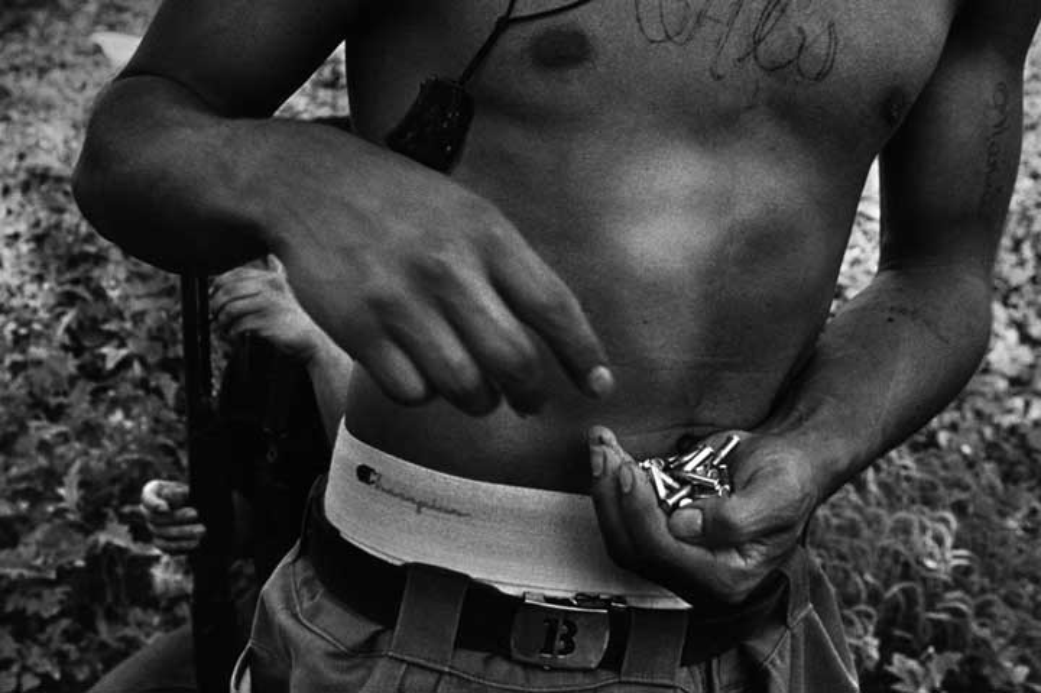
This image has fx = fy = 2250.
1. Could you tell me whether the black leather belt near (505, 609) would fit into a gap 0.06 feet wide?
no
2. I need the length of the belt buckle near (561, 631). Reply in plain English.
Roughly 0.2 feet.
3. Say the depth of the belt loop near (428, 614). Reply in plain English.
Estimated at 4.3 feet.
4. What's the distance to the black leather belt near (505, 609) from the camera position? Reply in plain English.
4.3 feet or so.
